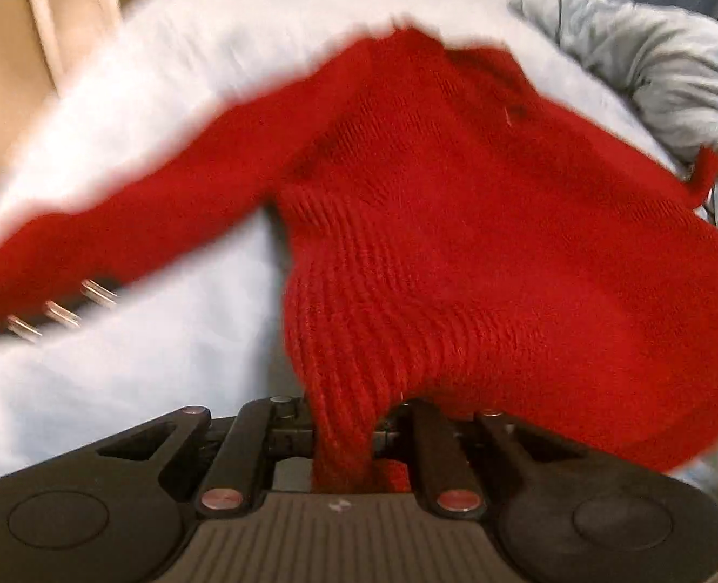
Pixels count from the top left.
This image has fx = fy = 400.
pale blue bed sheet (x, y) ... 112,383
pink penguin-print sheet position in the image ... pink penguin-print sheet not found
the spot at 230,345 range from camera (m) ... 0.268
